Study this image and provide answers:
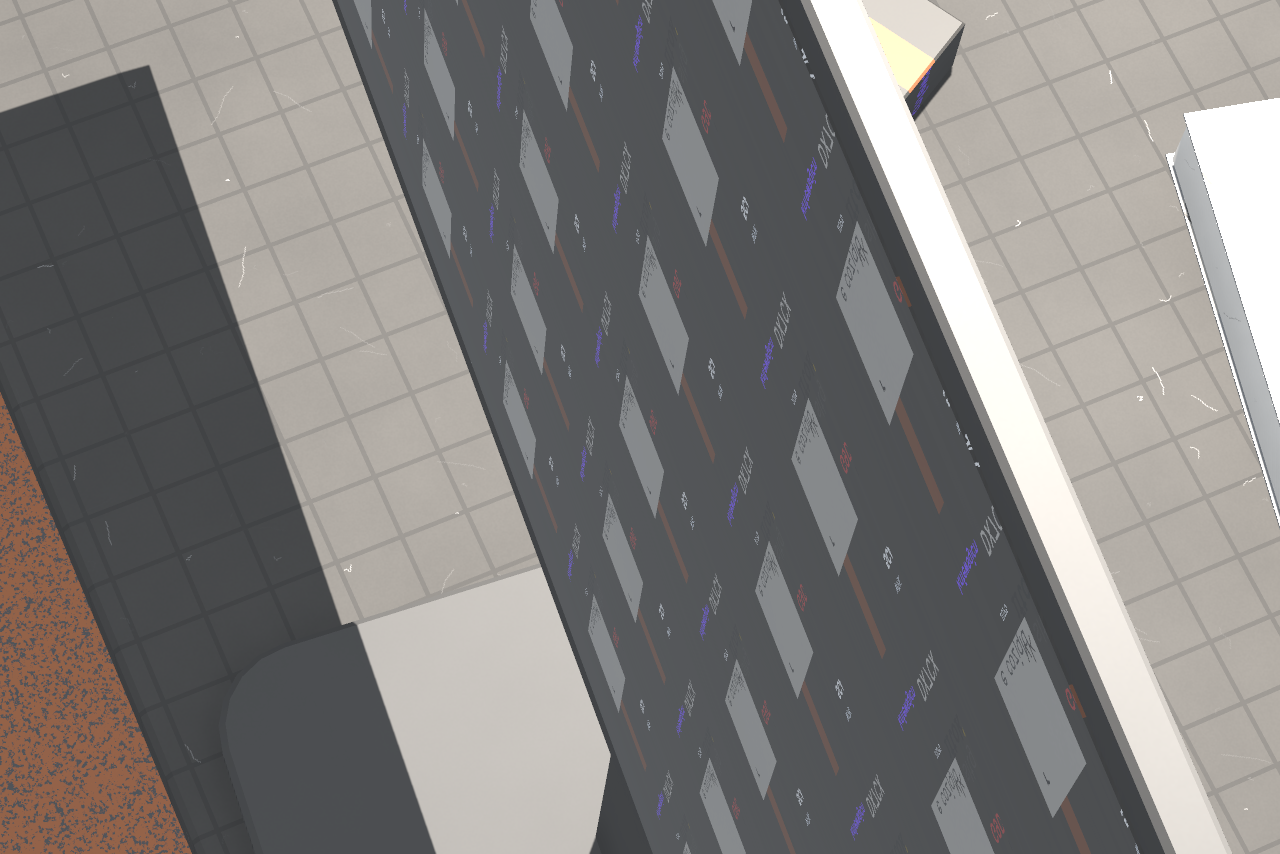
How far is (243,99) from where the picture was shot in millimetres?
1045

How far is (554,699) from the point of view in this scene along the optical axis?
3.167 feet

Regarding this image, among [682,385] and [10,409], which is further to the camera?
[10,409]

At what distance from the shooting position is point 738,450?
0.584m

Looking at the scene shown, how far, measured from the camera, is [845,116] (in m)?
0.462

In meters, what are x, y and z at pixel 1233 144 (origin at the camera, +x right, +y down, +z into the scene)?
(0.179, -0.085, 1.030)

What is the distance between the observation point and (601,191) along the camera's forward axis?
0.631m

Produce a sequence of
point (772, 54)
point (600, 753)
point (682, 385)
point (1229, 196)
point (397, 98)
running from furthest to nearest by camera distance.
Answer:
point (1229, 196) > point (600, 753) > point (397, 98) > point (682, 385) > point (772, 54)

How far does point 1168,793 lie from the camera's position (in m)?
0.424

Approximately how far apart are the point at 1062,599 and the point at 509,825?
20.93 inches

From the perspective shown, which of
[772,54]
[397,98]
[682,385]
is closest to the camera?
[772,54]

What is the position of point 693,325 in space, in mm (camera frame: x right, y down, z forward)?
(9, -18, 589)

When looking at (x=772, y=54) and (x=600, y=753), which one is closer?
(x=772, y=54)

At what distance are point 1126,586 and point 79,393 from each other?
1.025ft

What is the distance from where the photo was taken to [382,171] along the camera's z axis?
3.406 feet

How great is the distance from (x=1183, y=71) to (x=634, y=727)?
389mm

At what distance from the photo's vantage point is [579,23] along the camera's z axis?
606mm

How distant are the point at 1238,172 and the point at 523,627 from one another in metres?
0.257

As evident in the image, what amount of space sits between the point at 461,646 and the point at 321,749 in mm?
50

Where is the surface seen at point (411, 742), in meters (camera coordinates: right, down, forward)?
(-0.064, 0.089, 0.957)

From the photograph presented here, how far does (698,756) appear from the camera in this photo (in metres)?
0.705

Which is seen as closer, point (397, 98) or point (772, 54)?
point (772, 54)

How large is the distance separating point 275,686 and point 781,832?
1.120 feet
